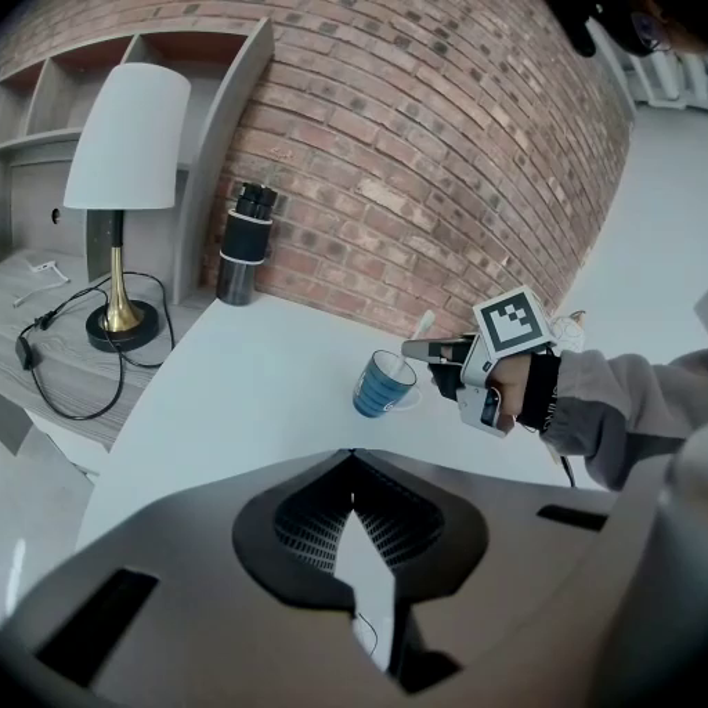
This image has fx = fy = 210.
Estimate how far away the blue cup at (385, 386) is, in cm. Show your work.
Real size ~ 6.8 cm
Opposite edges: (361, 375), (405, 396)
Size in the image = sqrt((405 - 361)**2 + (396 - 375)**2) = 49 px
Distance = focal length * real size / size in the image = 210 * 6.8 / 49 = 29.1 cm
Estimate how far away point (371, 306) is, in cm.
60.1
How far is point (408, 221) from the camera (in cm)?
47.1
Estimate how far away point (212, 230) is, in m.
0.398
